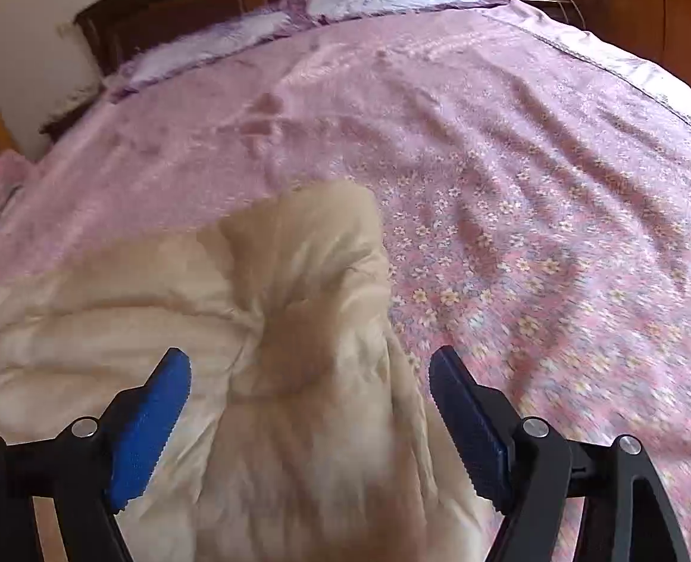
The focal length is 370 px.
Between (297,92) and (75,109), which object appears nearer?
(297,92)

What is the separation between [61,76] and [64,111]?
1.224ft

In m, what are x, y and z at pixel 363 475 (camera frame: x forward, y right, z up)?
(0.139, 0.009, -0.081)

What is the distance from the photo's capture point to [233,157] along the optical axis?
1.376 ft

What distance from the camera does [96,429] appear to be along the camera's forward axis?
0.207ft

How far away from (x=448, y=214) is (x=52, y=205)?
70.1cm

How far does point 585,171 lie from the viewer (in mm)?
266

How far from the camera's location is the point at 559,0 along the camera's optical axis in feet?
3.676

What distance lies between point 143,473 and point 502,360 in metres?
0.166

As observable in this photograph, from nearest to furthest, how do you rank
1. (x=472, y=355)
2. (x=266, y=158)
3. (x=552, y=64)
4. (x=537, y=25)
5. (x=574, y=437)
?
(x=574, y=437), (x=472, y=355), (x=266, y=158), (x=552, y=64), (x=537, y=25)

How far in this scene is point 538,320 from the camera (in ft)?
0.594

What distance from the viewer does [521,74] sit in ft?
1.502

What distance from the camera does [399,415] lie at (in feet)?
0.514

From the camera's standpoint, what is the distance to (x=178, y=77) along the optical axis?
946mm

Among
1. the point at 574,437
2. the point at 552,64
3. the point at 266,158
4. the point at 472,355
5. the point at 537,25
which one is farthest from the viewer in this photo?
the point at 537,25

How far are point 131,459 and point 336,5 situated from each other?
4.664 feet

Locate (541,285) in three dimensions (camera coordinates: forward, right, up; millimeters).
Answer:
(195, 116, -4)

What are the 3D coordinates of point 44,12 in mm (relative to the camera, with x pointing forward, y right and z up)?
(1025, -1548, 1401)

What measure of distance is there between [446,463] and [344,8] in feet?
4.414

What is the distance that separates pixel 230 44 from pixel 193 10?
1.693 ft

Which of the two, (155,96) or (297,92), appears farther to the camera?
(155,96)

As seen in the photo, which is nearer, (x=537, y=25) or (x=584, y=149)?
(x=584, y=149)

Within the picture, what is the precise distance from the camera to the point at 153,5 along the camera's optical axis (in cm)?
116.8
